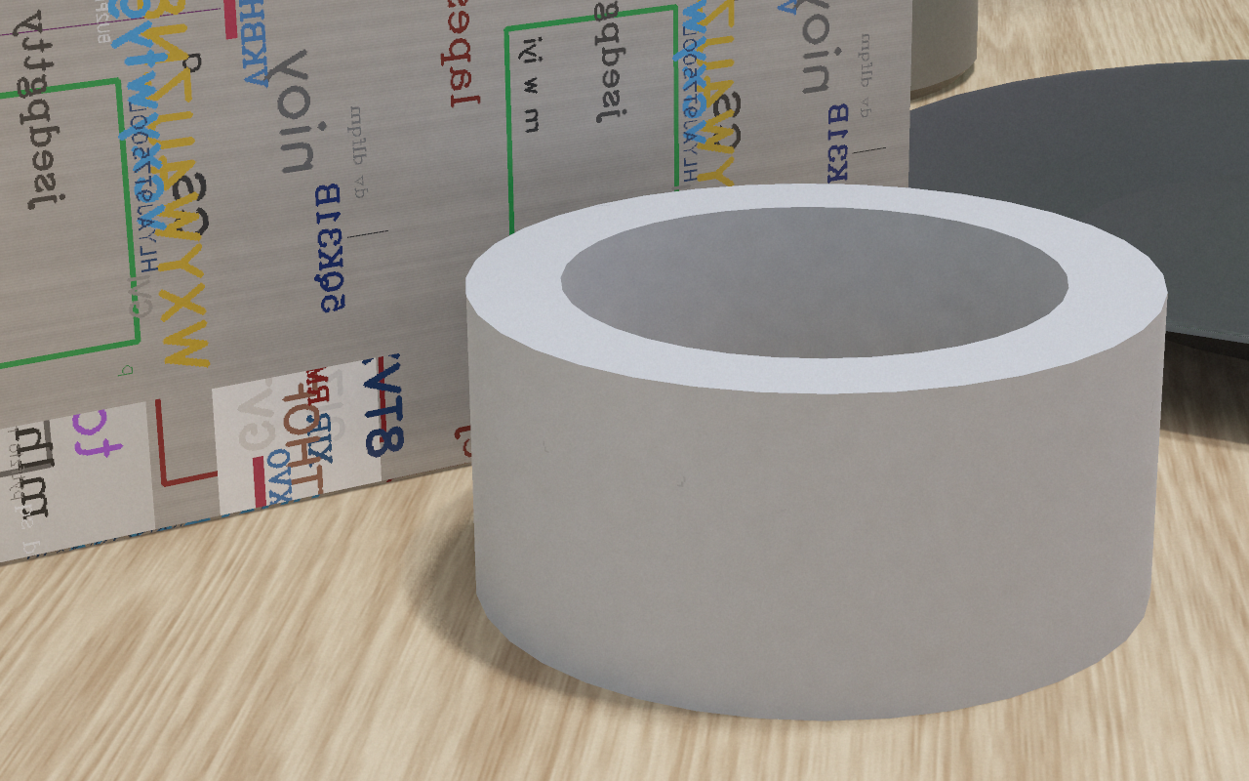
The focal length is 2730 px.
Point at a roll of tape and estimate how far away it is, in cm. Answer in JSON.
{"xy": [815, 468], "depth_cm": 36.5}
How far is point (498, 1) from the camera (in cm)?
44.7
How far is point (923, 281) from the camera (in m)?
0.444
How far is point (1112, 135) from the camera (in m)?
0.634
